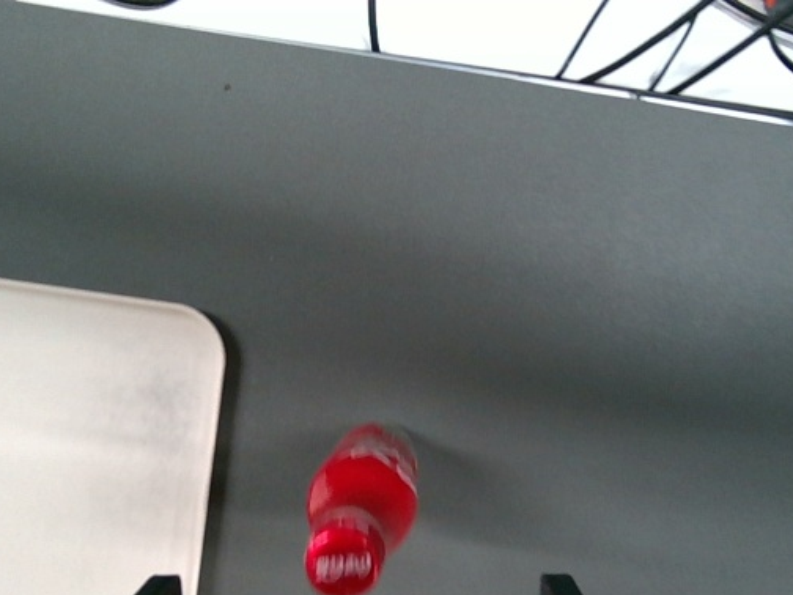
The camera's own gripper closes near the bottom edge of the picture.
Can you tell me the distance from the gripper's fingers to the red bottle? Tell me briefly. The red bottle lies roughly 3.8 in from the fingertips.
